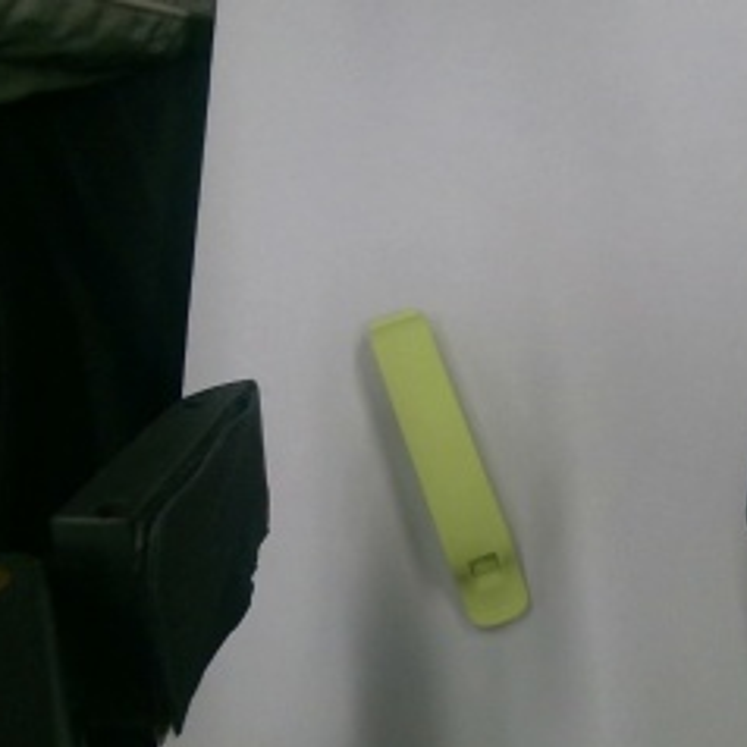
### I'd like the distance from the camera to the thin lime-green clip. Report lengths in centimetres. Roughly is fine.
Approximately 14 cm

